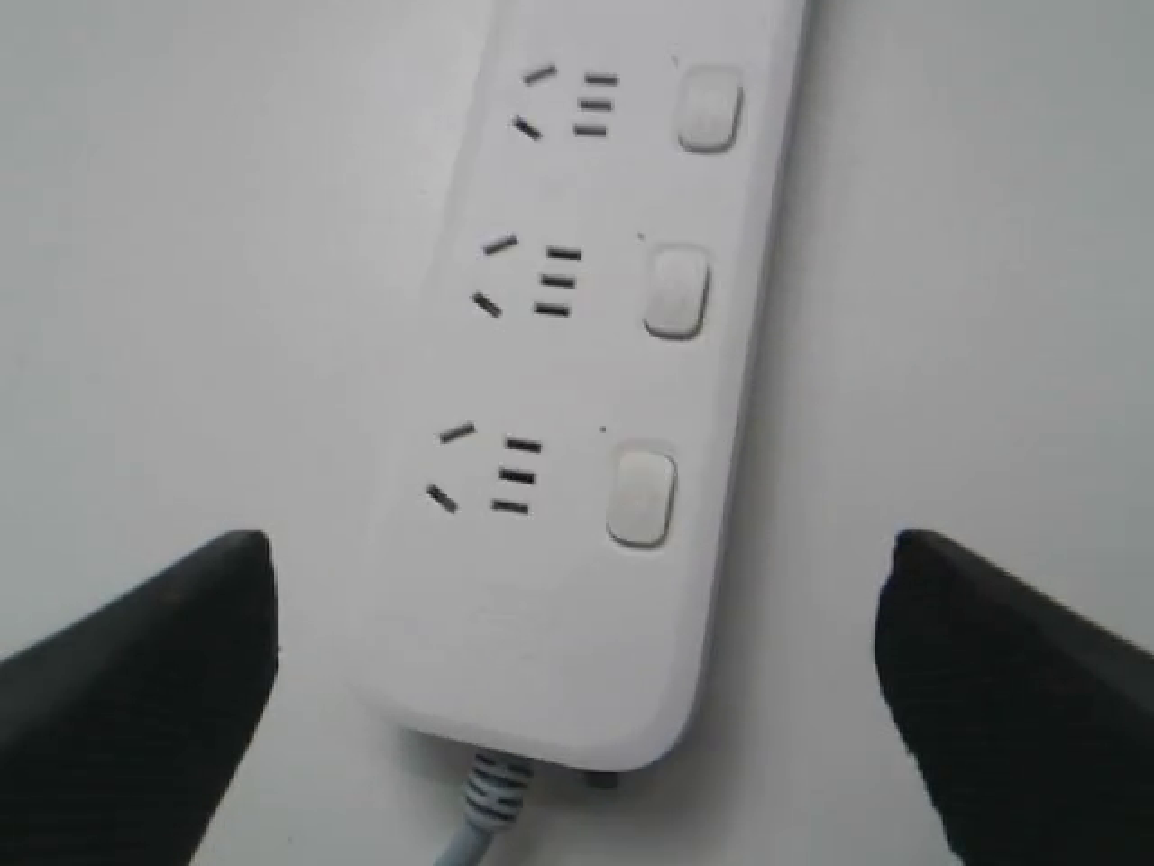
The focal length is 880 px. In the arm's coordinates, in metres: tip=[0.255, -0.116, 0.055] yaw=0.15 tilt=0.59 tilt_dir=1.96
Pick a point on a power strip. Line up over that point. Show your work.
Power strip: at (534, 603)
Going straight down, the gripper lands at: (620, 618)
Offset right in the picture ~ -0.016 m
Offset up in the picture ~ 0.002 m
Picture right, in the arm's axes = (cos(yaw), sin(yaw)) = (cos(0.15), sin(0.15)) = (0.989, 0.149)
Picture up, in the arm's axes = (-sin(yaw), cos(yaw)) = (-0.149, 0.989)
Move = offset right * picture right + offset up * picture up = -0.016 * (0.989, 0.149) + 0.002 * (-0.149, 0.989) = (-0.016, 0.000) m
New position = tip + move = (0.255, -0.116) + (-0.016, 0.000) = (0.239, -0.116) m
Distance to move = sqrt((-0.016)**2 + 0.000**2) = 0.016 m
Lined up to begin with (within 0.02 m)? 0.016 < 0.02, so yes
